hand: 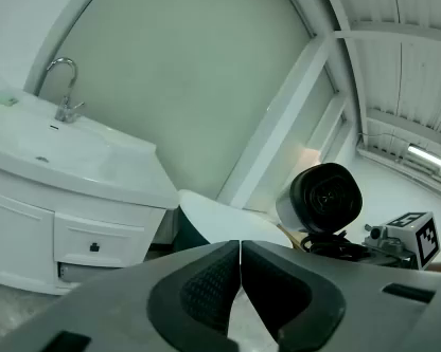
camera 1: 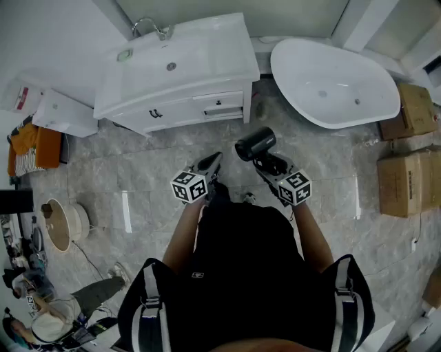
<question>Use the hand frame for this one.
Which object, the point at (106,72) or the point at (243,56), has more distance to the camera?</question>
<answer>point at (243,56)</answer>
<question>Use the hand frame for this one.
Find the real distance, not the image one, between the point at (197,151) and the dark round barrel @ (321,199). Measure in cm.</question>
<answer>112.8</answer>
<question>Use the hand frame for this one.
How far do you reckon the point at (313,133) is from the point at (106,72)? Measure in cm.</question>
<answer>228.2</answer>
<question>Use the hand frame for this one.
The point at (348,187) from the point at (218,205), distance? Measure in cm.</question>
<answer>119.4</answer>
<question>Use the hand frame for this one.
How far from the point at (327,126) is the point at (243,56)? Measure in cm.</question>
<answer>155.4</answer>
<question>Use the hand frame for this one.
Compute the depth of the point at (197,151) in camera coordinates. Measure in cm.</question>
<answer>120.9</answer>
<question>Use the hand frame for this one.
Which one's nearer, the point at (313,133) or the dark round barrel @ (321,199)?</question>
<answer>dark round barrel @ (321,199)</answer>
